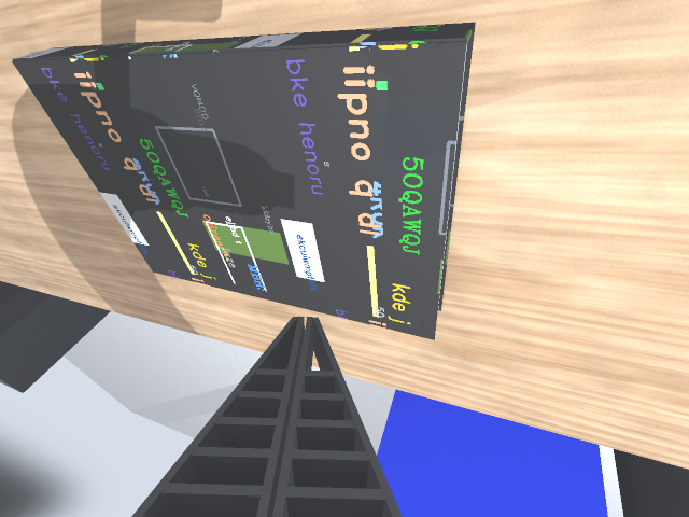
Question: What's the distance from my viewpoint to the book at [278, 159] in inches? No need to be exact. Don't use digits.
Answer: Seven inches.

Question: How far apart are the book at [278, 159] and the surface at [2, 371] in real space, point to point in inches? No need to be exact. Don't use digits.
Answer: Ninety-five inches.

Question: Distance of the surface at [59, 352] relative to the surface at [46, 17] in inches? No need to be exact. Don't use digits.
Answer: Ninety-five inches.

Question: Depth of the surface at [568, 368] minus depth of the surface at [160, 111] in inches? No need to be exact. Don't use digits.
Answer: Two inches.

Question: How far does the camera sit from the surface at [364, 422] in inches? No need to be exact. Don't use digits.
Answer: Eighty-five inches.

